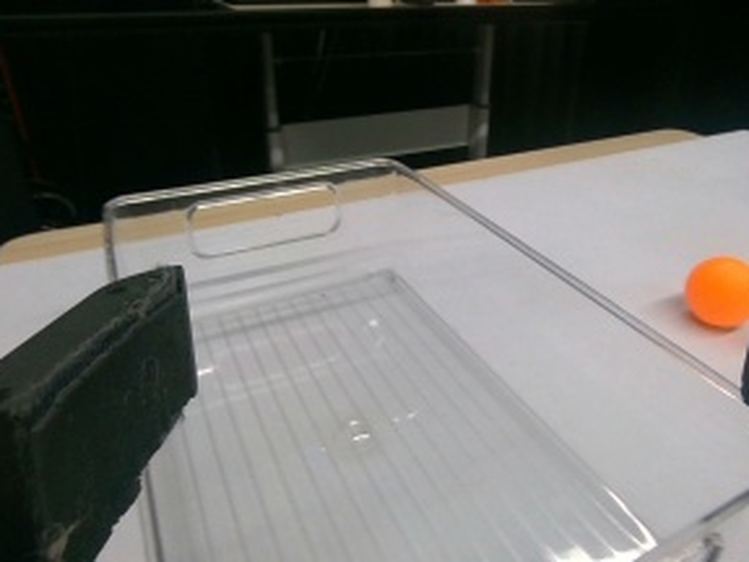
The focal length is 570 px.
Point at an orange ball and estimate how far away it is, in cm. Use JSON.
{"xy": [724, 279], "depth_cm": 31.4}
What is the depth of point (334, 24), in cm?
125.6
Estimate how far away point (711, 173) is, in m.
0.583
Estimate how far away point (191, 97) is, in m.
1.389
